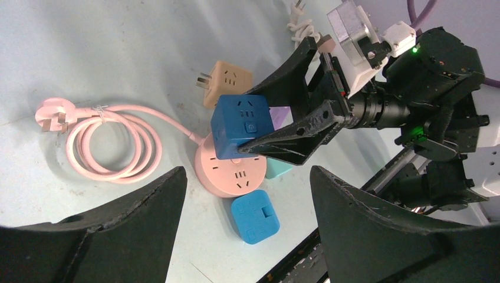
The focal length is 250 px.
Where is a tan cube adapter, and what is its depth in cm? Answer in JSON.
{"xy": [228, 81], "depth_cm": 35.8}
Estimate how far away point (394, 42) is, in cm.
19.3
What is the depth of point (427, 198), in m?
0.468
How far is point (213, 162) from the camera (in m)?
0.335
